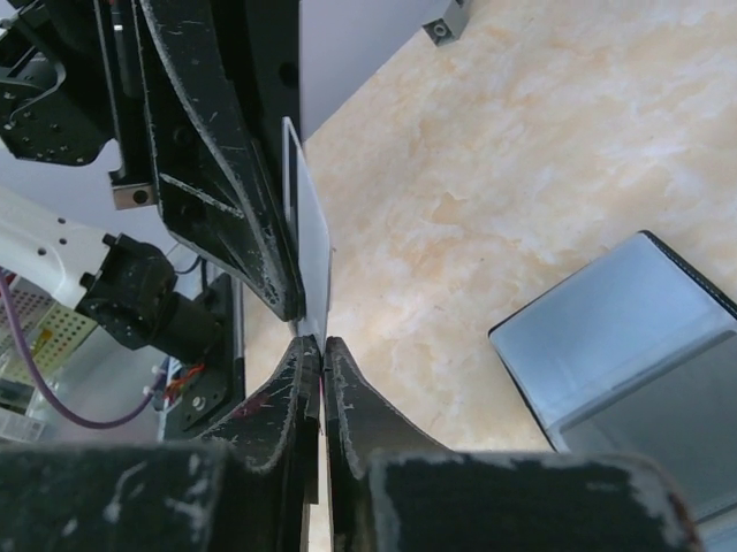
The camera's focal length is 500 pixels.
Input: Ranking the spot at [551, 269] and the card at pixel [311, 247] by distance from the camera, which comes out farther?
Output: spot at [551, 269]
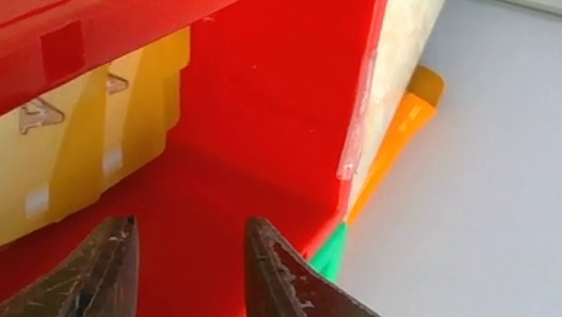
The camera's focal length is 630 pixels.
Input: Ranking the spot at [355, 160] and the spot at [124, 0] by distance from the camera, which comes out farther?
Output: spot at [355, 160]
